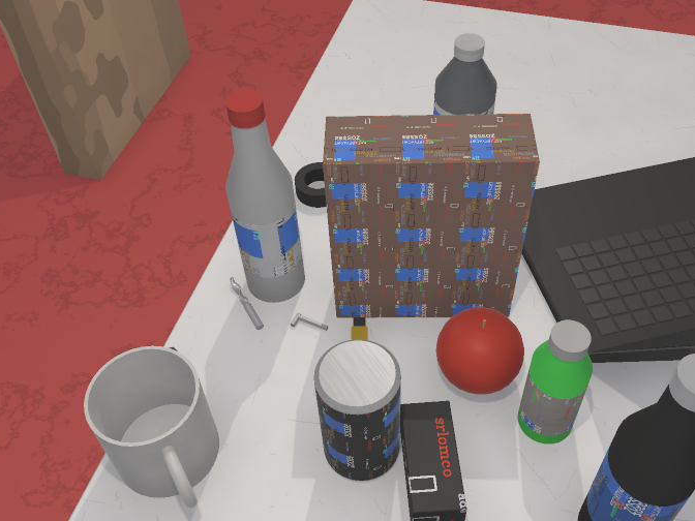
Camera distance of the bottle seen at (x=262, y=204)? Give it in cm. Leave out the unit.
67.9

Please tell me whether the spot at (x=549, y=159) or the laptop seen at (x=678, y=256) is farther from the camera.
spot at (x=549, y=159)

depth from camera for the spot at (x=358, y=61)
Give it in cm. Leave out the unit.
104.2

Give the depth of the mug seen at (x=147, y=411) relative to the camera. Give it in cm. Leave out the unit.
70.6

